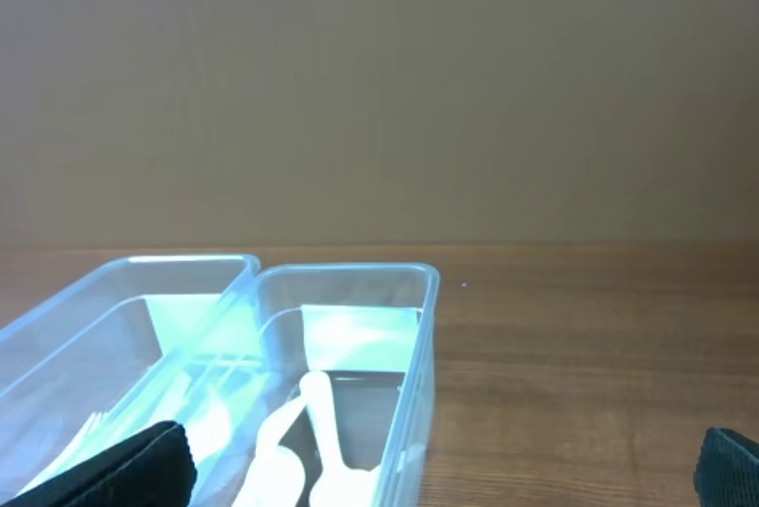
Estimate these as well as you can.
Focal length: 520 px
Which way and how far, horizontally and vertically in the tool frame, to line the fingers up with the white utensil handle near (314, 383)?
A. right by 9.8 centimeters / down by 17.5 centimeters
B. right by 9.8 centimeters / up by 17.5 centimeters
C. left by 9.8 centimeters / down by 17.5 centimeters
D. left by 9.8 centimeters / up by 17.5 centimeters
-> C. left by 9.8 centimeters / down by 17.5 centimeters
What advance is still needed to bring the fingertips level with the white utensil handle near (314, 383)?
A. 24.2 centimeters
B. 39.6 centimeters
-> A. 24.2 centimeters
